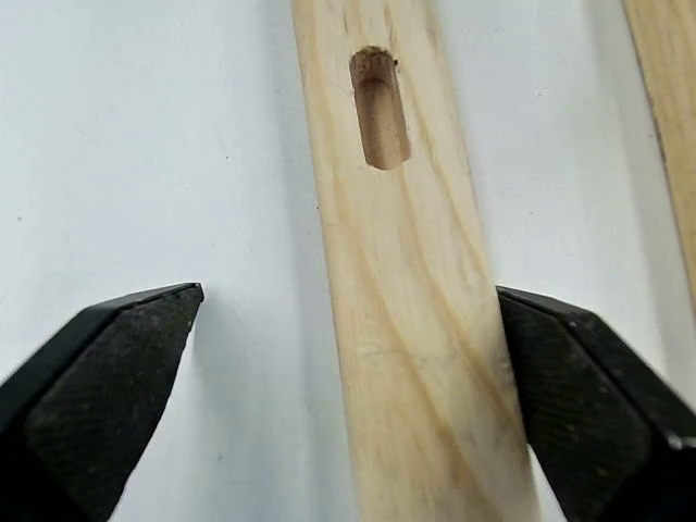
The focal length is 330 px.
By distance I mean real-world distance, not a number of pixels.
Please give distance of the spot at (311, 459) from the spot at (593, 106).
151 mm or so.
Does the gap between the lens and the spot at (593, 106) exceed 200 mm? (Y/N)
N.
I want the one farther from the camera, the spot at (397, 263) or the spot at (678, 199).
That's the spot at (678, 199).
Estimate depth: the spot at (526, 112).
115 mm, roughly.
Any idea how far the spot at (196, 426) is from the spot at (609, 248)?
143 mm
